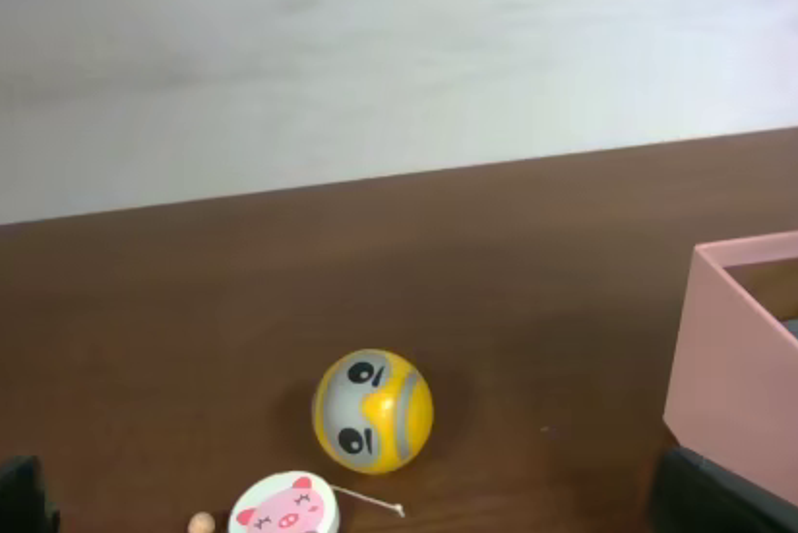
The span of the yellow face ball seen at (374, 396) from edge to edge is 5.6cm.
